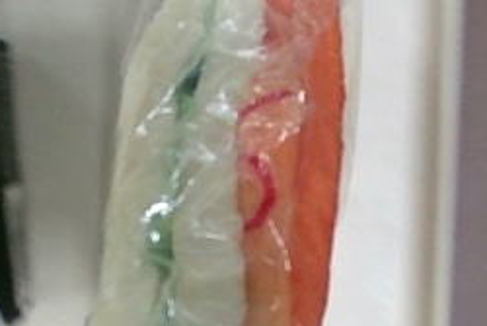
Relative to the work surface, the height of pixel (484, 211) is 0.0cm.
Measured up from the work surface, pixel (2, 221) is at 2.7cm.
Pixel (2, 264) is 2.7cm above the work surface.
